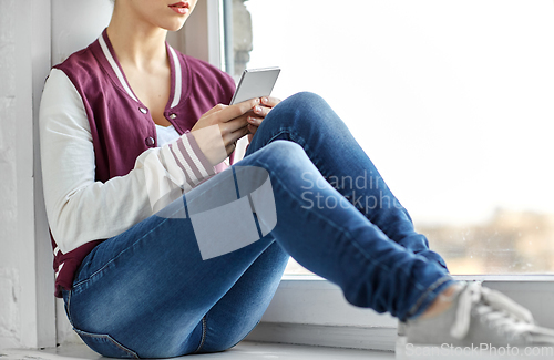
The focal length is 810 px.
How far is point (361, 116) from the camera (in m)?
1.896
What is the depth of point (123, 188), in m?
1.549
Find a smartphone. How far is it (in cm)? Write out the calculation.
Location: (255, 83)
Opposite edges: (231, 101), (279, 69)
Apparent size = √((279 − 231)² + (101 − 69)²) = 58 px
Actual size ≈ 12.0 cm
Distance from the camera = focal length × actual size / apparent size = 810 × 12.0 / 58 = 167.6 cm
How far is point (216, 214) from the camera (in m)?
1.384
